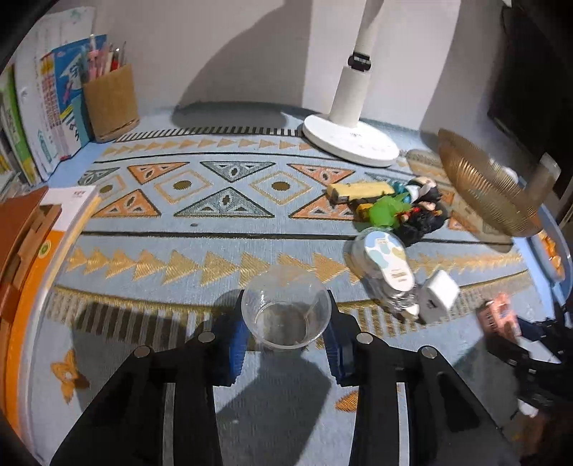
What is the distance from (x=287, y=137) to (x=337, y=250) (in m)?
0.202

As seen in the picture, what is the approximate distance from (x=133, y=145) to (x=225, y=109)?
17.6 cm

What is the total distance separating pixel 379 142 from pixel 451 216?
158mm

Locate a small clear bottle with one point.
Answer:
[385,267]

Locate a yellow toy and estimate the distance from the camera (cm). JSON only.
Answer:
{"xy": [360, 191], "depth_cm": 21.0}

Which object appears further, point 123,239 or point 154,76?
point 154,76

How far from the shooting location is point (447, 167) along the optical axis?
0.854ft

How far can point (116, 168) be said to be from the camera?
211 millimetres

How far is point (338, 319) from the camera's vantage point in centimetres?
9.1

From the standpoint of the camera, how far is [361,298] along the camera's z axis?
147 millimetres

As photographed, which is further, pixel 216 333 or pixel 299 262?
pixel 299 262

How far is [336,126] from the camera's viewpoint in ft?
1.026

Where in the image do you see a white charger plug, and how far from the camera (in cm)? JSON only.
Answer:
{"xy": [438, 295], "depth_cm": 12.4}

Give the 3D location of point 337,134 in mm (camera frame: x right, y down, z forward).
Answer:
(79, -152, 289)

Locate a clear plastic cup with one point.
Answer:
(285, 310)

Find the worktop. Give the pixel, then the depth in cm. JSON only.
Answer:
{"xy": [200, 251], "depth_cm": 15.5}

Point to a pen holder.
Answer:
(111,104)

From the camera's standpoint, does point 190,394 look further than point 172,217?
No

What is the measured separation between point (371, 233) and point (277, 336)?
4.26 inches

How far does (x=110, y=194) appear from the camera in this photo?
18.0 centimetres

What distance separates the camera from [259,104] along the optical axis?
1.153 feet

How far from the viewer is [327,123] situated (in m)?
0.314

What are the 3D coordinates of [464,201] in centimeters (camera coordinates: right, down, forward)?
(30.7, -6.3, 27.7)
